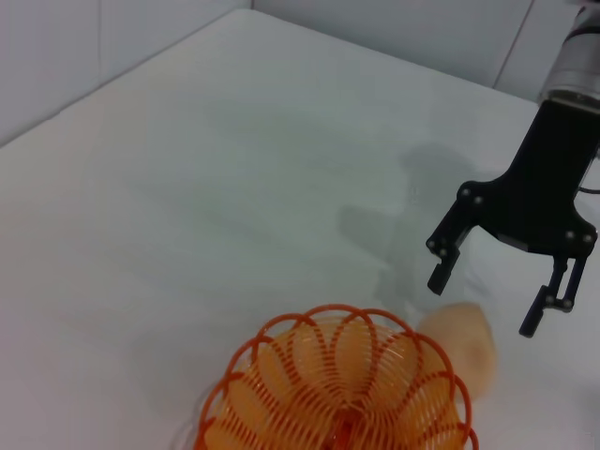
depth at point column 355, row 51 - 0.902 m
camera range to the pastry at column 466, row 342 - 0.410 m
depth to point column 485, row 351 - 0.410 m
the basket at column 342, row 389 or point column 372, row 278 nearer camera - the basket at column 342, row 389
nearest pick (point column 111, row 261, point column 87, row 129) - point column 111, row 261
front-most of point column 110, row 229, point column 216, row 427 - point column 216, row 427
